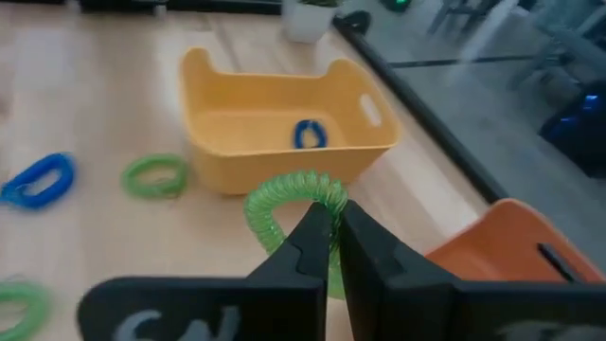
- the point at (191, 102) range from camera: 0.31 metres
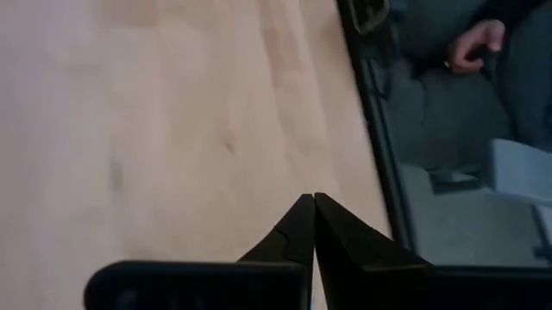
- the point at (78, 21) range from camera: 0.23 metres
